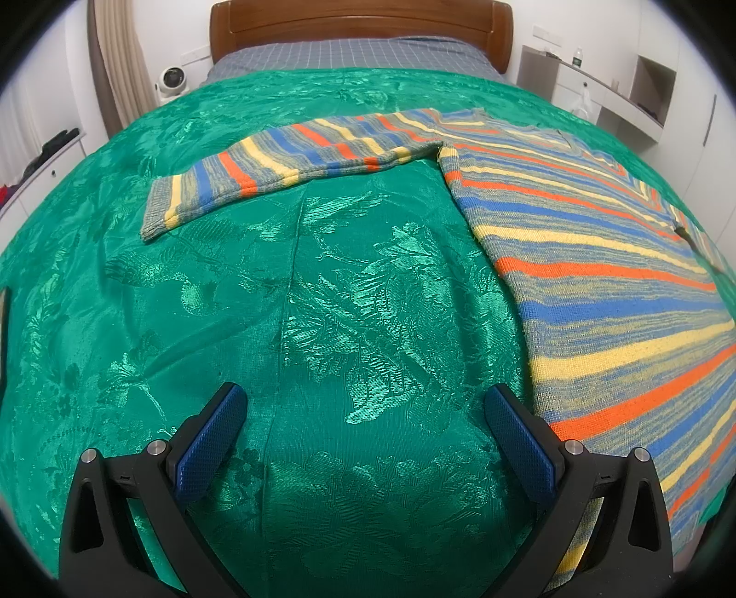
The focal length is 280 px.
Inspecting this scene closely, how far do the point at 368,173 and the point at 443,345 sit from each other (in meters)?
0.127

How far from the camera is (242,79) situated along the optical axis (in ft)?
2.042

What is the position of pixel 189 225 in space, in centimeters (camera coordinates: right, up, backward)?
(-10.5, 4.8, -14.2)

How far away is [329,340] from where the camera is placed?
0.330 feet

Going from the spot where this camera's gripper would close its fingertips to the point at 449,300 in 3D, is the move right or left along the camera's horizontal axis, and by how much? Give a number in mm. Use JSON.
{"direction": "right", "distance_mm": 35}

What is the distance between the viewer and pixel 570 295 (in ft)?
0.364

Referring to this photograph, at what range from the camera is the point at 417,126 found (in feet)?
0.752

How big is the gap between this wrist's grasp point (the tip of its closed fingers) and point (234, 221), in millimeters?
110

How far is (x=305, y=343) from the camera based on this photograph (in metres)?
0.100

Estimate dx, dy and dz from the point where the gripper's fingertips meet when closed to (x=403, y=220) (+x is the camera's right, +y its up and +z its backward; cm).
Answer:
(2.0, 7.9, -1.0)

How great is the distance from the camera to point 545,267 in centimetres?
12.1

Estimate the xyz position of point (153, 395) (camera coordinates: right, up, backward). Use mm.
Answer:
(-82, -35, -84)

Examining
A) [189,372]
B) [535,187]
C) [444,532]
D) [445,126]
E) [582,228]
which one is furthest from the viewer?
[445,126]

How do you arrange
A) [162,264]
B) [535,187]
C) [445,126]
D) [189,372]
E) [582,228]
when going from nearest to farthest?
1. [189,372]
2. [162,264]
3. [582,228]
4. [535,187]
5. [445,126]

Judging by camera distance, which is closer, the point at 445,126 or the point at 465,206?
the point at 465,206

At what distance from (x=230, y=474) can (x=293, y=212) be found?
127mm

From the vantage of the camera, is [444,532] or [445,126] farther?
[445,126]

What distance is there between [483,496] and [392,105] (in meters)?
0.392

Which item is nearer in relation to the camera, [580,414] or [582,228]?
[580,414]

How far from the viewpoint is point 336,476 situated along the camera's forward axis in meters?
0.076

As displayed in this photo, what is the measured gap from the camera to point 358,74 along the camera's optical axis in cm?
53.3

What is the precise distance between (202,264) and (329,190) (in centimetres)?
8.3

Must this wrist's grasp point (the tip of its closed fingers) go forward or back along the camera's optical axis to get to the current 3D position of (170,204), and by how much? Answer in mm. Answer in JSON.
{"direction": "forward", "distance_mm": 23}

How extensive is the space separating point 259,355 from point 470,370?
0.076 meters

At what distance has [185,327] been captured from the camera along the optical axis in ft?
0.332

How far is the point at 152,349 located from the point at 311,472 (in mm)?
82

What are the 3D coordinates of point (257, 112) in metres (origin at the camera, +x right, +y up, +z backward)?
(-0.138, 0.250, -0.287)
